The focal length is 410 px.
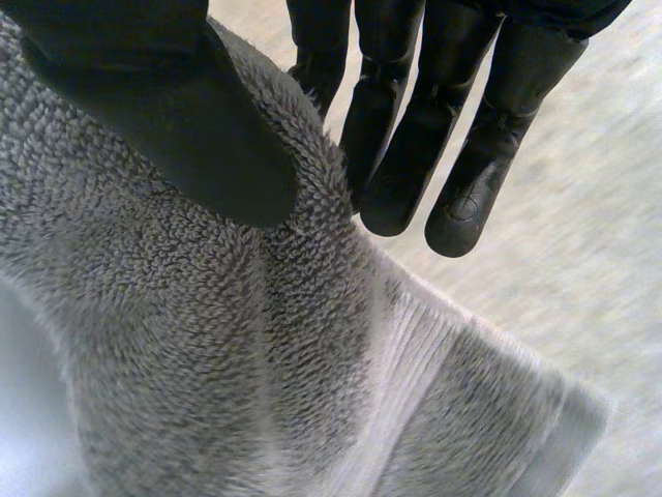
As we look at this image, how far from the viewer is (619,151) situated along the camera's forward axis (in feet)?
1.785

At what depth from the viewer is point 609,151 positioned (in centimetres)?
54.8

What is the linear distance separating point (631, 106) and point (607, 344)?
32.1 centimetres

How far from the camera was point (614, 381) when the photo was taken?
0.540 m

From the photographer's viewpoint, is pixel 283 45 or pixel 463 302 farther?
pixel 283 45

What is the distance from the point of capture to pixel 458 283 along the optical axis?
0.611 meters

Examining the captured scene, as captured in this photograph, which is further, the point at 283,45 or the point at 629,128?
the point at 283,45

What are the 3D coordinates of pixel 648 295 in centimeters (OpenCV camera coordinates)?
(42.1, 6.6, 53.0)

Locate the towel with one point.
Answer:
(208, 343)

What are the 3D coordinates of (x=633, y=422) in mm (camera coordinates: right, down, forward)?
(403, 234, 532)

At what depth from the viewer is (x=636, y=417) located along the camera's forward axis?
1.741ft

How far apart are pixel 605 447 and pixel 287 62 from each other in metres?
0.761

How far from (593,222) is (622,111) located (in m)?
0.153

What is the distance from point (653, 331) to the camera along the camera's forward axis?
1.728 feet

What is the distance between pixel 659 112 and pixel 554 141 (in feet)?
0.409

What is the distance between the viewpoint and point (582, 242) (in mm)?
556

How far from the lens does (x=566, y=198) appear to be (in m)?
0.565
